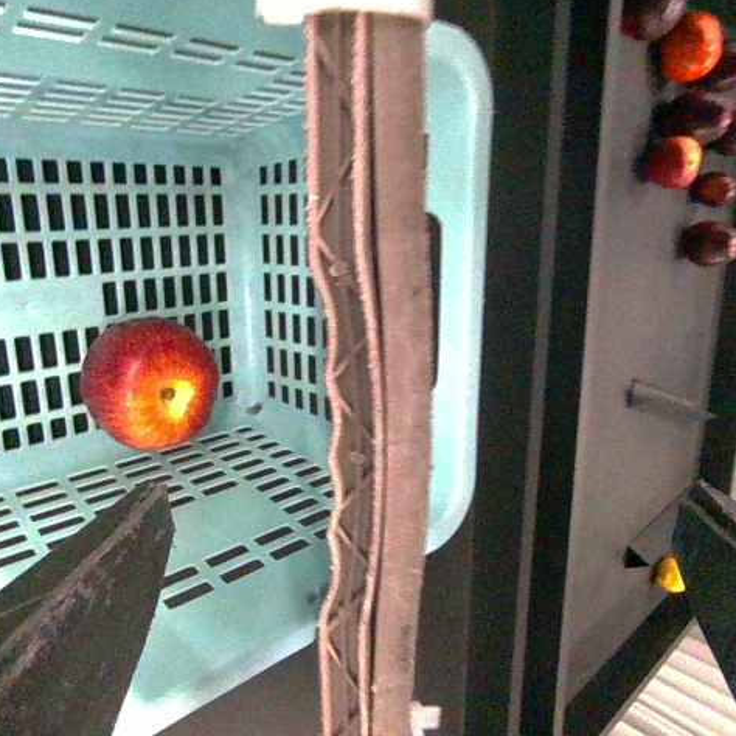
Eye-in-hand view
Scanning the camera image from right to left, does the apple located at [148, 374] show up later than the gripper?
=> yes
Which thirds line would the apple have to cross the centre of the frame to reach: right or left?
=> right
Right or left: which direction should I push the basket located at [86, 157] to close its gap with the photo's centre line?
=> right
